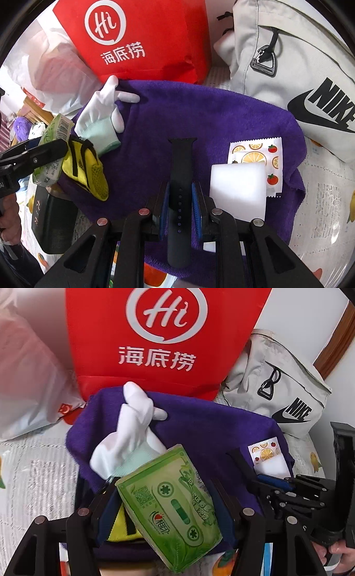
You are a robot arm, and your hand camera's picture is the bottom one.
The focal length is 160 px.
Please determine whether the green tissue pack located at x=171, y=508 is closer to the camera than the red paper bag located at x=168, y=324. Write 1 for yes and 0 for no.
1
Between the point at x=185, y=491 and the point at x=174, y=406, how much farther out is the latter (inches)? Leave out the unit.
5.6
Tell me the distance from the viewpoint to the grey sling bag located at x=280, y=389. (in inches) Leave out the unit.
10.0
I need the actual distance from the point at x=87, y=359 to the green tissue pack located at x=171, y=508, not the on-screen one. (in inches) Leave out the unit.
7.7
